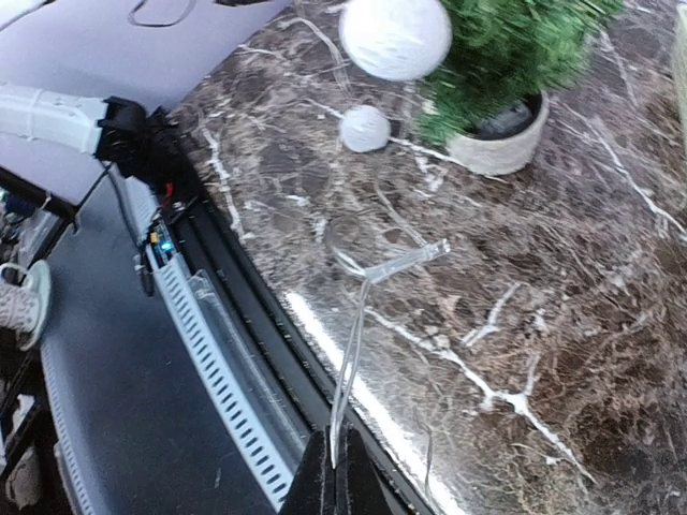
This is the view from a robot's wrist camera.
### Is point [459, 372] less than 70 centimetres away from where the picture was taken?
Yes

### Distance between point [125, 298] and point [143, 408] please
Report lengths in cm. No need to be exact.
Around 17 centimetres, point to point.

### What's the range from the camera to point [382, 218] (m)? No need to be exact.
0.35 metres.

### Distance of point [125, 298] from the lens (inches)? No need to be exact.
Depth: 19 inches.

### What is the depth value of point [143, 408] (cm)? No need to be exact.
Roughly 40 centimetres from the viewpoint.

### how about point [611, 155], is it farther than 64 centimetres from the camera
No

